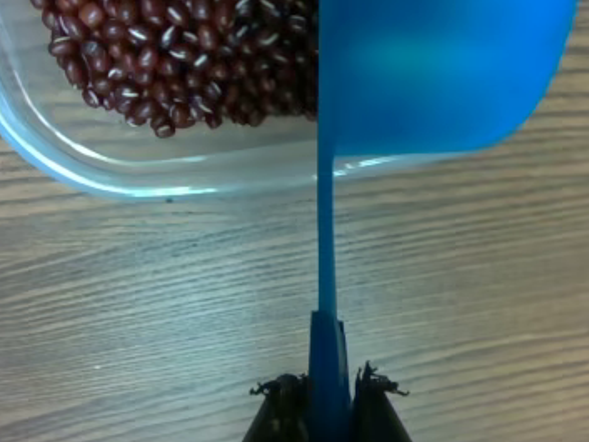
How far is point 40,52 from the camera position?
21.1cm

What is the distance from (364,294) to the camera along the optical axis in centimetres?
27.2

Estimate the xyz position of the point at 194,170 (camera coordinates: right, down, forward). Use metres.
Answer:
(-0.042, -0.022, 0.237)

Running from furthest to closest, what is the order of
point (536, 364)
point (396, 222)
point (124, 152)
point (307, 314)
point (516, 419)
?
point (516, 419) > point (536, 364) > point (307, 314) > point (396, 222) > point (124, 152)

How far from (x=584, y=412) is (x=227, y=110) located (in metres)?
0.295

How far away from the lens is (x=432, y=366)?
0.976 feet

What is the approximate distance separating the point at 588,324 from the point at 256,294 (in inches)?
7.25

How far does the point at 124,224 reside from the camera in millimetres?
248

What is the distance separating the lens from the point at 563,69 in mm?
219

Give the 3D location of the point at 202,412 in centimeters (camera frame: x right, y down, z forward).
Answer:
(-5.0, 10.5, 30.6)

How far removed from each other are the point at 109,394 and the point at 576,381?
265 millimetres

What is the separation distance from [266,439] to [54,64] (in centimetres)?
18.9

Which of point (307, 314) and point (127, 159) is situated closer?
point (127, 159)

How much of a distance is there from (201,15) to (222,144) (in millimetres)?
77

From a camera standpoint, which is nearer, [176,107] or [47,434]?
[176,107]

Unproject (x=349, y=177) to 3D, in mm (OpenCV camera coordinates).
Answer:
(25, -19, 240)

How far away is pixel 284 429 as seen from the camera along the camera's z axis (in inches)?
2.89

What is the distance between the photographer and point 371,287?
270 mm

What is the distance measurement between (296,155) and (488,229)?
10.1cm

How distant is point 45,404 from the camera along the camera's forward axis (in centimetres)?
29.8

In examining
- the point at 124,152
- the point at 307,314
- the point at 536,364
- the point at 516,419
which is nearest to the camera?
the point at 124,152

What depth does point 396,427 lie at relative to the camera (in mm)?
73

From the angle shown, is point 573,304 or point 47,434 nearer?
point 573,304
